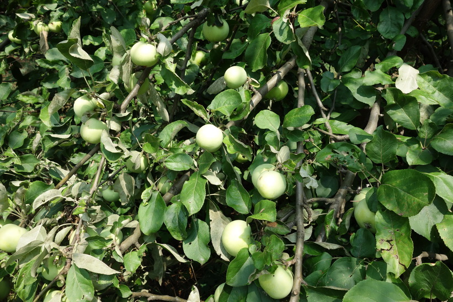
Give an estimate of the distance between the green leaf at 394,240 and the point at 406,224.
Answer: 29 mm
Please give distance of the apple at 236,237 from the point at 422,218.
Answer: 280 mm
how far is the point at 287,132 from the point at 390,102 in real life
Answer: 182 mm
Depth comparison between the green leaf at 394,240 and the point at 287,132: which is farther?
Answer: the point at 287,132
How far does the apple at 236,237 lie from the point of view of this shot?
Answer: 714 mm
